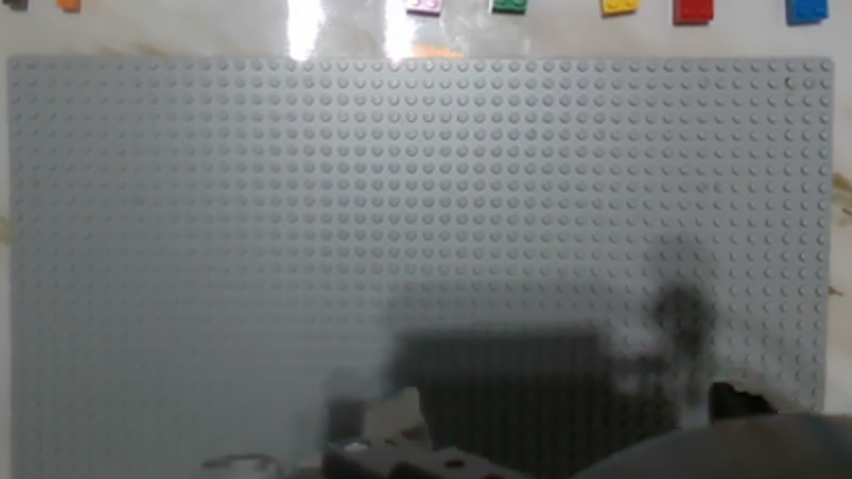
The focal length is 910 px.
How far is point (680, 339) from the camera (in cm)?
42.6
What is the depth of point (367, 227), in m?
0.425
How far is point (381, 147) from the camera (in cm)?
42.3
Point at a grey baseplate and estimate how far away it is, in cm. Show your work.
Position in the image: (516, 235)
Edges: (13, 305), (824, 305)
Size in pixels = 824 - 13 = 811 px
Physical size ≈ 37.9 cm
Distance from the camera = focal length · physical size / size in pixels = 910 · 37.9 / 811 = 42.5 cm
